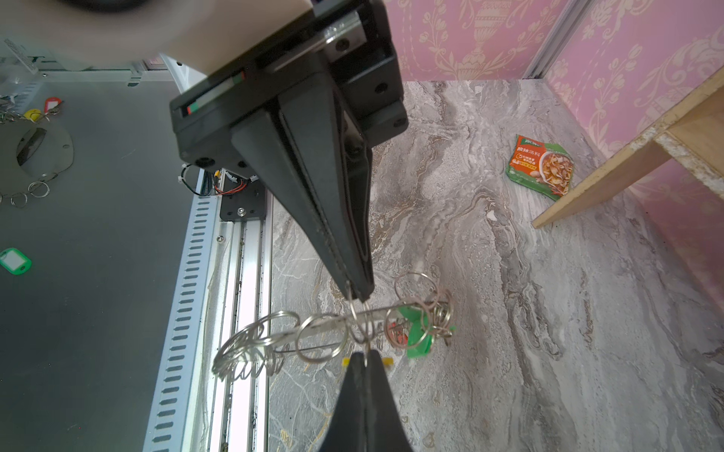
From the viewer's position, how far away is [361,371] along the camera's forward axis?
85mm

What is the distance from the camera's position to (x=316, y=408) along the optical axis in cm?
31.0

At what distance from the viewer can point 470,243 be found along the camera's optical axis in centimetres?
43.6

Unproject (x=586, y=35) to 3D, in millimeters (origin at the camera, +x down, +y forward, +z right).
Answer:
(-419, 616, 539)

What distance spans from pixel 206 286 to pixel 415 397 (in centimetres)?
31.8

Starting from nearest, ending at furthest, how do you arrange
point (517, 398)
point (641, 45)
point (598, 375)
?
point (517, 398), point (598, 375), point (641, 45)

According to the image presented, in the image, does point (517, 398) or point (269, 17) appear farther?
point (517, 398)

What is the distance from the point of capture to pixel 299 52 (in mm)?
100

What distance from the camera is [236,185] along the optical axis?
44.1 centimetres

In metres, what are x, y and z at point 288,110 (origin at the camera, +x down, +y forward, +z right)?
(-0.038, 0.095, -0.028)

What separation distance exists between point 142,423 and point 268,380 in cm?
13.8

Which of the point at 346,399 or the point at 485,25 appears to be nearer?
the point at 346,399

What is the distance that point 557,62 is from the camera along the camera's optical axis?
0.692m

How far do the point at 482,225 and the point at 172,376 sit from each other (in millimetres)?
500

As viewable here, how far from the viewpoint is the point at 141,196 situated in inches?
16.74

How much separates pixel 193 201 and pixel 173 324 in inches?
7.37

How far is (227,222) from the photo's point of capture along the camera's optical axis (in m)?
0.417
